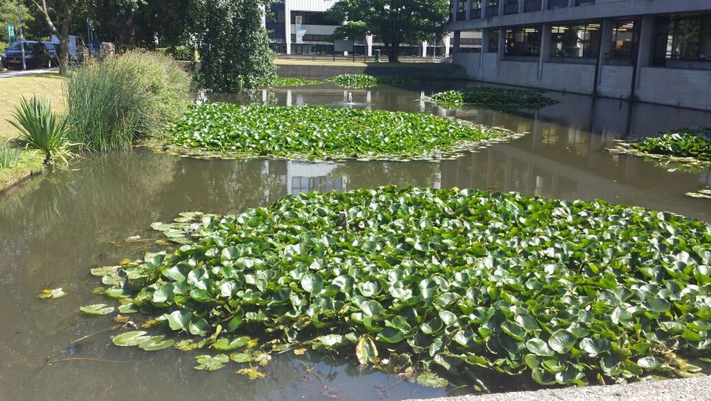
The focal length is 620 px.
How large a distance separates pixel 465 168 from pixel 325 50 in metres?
62.0

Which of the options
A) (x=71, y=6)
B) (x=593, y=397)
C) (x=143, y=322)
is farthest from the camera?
(x=71, y=6)

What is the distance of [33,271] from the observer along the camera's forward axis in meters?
6.22

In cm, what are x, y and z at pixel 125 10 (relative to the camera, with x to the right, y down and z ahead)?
(-901, -745, 2422)

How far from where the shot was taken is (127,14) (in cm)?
2553

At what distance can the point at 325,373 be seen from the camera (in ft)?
14.4

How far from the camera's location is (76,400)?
404cm

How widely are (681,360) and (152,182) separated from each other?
8102mm

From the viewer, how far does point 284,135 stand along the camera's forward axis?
1295 centimetres

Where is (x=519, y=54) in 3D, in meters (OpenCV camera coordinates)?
(10.12, -8.97, 38.16)

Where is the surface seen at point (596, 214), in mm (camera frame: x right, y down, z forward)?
(2805, 160, 7191)

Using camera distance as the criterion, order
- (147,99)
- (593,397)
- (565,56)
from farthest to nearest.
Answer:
1. (565,56)
2. (147,99)
3. (593,397)

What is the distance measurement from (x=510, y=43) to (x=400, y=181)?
3180 cm

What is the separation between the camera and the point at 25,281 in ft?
19.6

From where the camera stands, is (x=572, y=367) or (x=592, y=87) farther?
(x=592, y=87)

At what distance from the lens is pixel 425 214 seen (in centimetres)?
702

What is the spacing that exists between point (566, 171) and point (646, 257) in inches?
241

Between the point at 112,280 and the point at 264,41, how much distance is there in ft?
77.2

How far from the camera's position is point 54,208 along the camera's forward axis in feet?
28.3

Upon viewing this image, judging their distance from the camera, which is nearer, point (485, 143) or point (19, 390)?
point (19, 390)

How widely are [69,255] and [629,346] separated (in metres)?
5.54

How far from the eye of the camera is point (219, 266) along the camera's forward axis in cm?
550

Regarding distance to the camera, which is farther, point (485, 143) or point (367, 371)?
point (485, 143)
